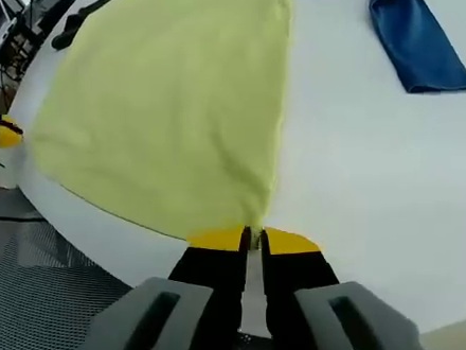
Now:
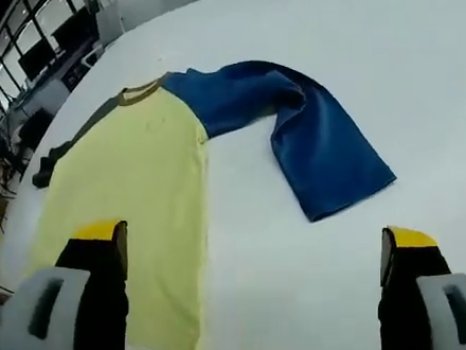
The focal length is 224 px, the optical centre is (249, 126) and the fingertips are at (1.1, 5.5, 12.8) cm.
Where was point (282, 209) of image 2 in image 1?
[377, 73]
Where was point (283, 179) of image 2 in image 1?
[379, 45]
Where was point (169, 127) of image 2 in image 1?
out of view
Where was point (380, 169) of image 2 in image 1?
[463, 72]
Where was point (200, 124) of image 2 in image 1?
out of view
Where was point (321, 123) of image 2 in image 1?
[413, 14]
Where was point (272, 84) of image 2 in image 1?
out of view
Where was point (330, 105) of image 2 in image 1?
[421, 5]
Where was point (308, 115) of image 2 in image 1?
[402, 2]
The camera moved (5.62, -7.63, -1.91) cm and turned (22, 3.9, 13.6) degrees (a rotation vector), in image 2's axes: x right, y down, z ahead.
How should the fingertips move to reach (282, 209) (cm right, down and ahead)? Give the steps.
Same point in image 1: (377, 73)
Lens distortion: too large to triangulate
Estimated depth ≈ 18.5 cm
Right of the camera ≈ 2.8 cm
Down from the camera ≈ 7.3 cm
From the fingertips = (right, down, depth) − fingertips = (2.8, 7.3, 18.5) − (1.1, 5.5, 12.8) = (1.7, 1.8, 5.7) cm
If I closed now, would that point be between the fingertips? no
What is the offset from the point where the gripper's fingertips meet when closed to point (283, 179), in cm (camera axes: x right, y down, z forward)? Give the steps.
Same point in image 1: (379, 45)
Lens distortion: too large to triangulate
Estimated depth ≈ 20.5 cm
Right of the camera ≈ 3.2 cm
Down from the camera ≈ 5.1 cm
From the fingertips = (right, down, depth) − fingertips = (3.2, 5.1, 20.5) − (1.1, 5.5, 12.8) = (2.1, -0.4, 7.7) cm
If I closed now, would that point be between the fingertips? no
